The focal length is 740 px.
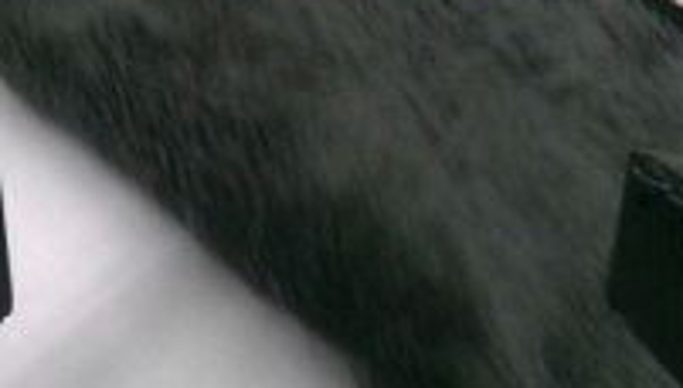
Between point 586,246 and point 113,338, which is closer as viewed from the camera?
point 113,338

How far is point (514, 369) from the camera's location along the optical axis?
145 millimetres

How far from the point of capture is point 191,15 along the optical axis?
6.14 inches

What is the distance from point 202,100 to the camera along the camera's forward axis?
14.9 cm

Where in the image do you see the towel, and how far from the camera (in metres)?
(395, 79), 0.164 metres

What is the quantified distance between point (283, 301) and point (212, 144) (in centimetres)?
3.4

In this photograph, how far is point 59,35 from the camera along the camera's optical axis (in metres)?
0.15

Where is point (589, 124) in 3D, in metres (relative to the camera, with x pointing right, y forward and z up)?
(0.056, 0.178, 0.016)

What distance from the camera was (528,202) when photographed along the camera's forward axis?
0.16 m

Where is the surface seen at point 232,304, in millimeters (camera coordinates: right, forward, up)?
(-23, 153, -23)

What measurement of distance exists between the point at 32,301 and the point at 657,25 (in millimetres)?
163

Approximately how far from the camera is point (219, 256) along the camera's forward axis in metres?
0.15

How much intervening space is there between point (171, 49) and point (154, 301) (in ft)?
0.17

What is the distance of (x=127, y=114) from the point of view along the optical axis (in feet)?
0.48

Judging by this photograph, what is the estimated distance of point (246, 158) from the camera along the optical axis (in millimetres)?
148

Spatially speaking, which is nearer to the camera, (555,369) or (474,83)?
(555,369)

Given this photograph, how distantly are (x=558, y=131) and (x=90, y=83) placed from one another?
10.4 cm
